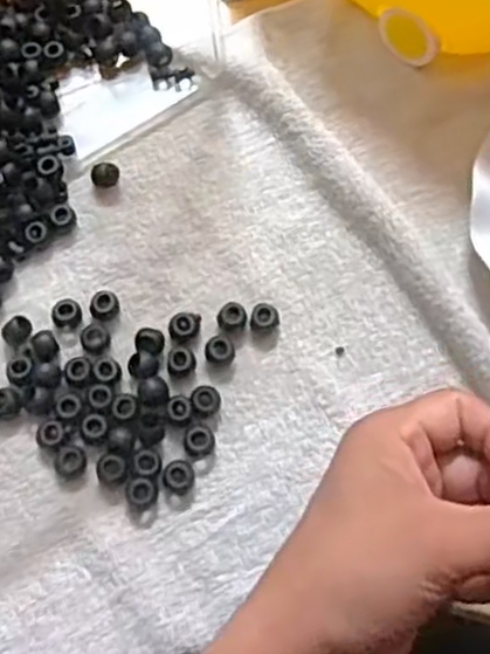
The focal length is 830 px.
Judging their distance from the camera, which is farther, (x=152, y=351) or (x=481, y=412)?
(x=152, y=351)

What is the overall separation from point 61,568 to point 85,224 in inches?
6.92

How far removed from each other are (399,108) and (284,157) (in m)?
0.075

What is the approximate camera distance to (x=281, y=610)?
0.314m

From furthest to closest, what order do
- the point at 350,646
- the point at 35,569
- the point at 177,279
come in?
the point at 177,279
the point at 35,569
the point at 350,646

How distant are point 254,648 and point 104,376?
0.508 ft

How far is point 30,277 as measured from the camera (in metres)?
0.437

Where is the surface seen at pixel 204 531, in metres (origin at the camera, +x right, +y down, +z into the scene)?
(-0.020, 0.096, 0.409)

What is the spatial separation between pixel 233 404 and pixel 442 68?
0.237 meters

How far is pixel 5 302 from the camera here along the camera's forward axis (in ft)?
1.411

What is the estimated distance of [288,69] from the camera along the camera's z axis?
0.487 m

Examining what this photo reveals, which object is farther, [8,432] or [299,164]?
[299,164]

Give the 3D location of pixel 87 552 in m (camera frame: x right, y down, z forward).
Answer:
(-0.075, 0.105, 0.400)

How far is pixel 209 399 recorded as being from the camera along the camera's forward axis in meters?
0.417

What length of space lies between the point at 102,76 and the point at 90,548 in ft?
0.867

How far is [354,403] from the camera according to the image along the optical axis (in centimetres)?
43.0

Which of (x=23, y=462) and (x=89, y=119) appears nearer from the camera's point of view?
(x=23, y=462)

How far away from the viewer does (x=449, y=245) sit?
0.457 m

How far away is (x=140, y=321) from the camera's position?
0.433m

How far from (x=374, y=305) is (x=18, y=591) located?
0.740 ft

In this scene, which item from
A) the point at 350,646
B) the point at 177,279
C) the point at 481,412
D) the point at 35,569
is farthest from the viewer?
the point at 177,279

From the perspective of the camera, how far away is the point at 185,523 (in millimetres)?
409

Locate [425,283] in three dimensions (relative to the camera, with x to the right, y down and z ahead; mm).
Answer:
(92, -23, 436)
